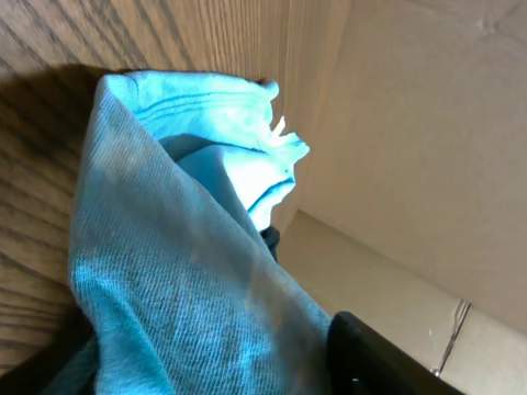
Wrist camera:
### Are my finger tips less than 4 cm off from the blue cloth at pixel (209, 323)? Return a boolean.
True

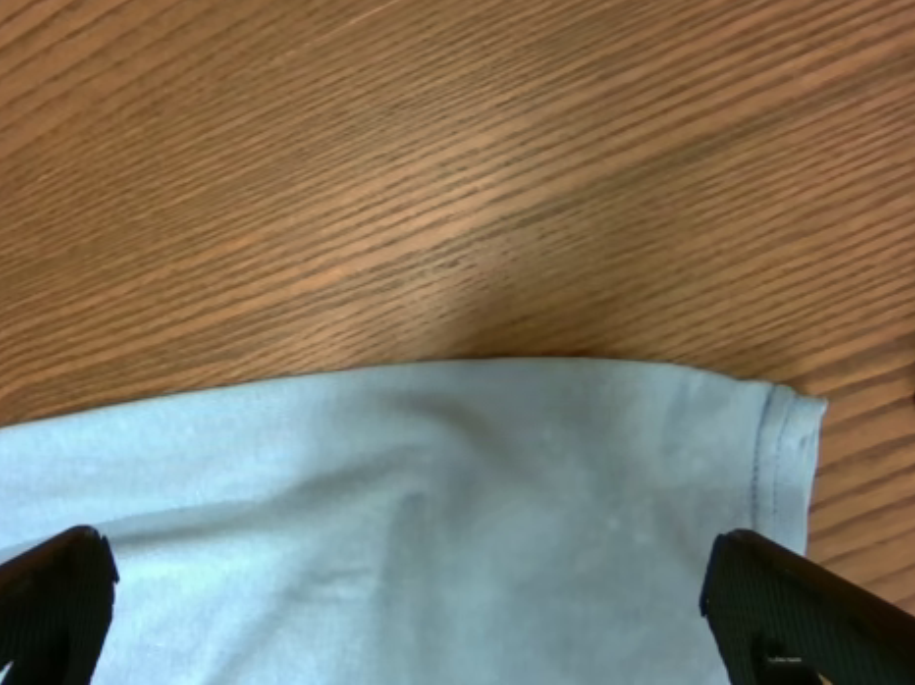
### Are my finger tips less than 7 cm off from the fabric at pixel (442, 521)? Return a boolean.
False

